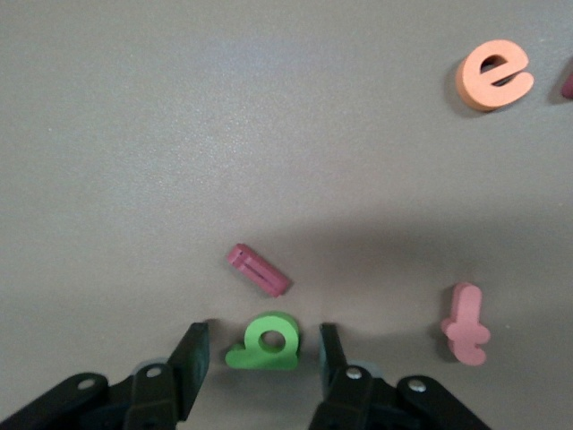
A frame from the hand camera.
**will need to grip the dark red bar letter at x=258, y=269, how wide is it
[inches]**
I'd say 0.4in.

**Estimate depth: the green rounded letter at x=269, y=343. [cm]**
About 15.8cm.

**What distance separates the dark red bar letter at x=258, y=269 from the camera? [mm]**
Somewhere near 149mm.

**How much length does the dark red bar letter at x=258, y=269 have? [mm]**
Around 29mm long.

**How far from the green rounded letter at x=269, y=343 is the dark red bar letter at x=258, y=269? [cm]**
approx 3.7cm

